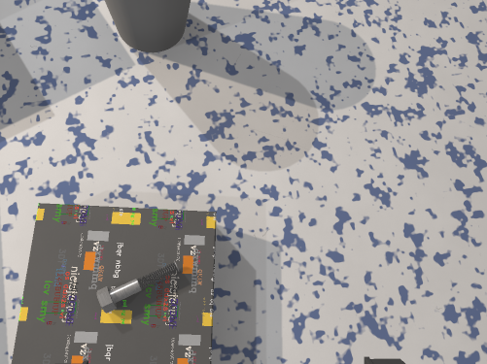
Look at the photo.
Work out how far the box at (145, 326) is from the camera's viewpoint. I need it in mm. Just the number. 253
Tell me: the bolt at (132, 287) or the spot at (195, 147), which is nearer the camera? bolt at (132, 287)
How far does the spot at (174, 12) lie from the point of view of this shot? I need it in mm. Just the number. 312
